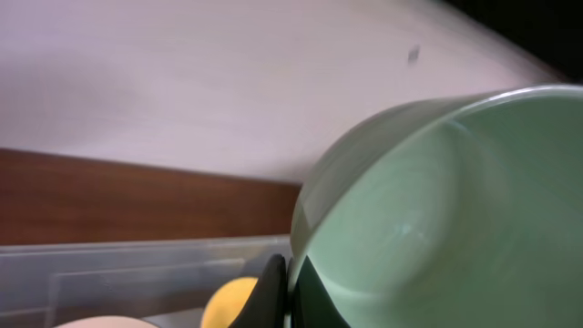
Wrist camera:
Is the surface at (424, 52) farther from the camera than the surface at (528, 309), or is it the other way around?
The surface at (424, 52)

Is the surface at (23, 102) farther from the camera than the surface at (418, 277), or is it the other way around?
The surface at (23, 102)

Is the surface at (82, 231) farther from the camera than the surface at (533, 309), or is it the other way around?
The surface at (82, 231)

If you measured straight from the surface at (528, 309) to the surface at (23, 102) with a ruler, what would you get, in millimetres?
517 mm

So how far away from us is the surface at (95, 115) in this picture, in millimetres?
399 mm

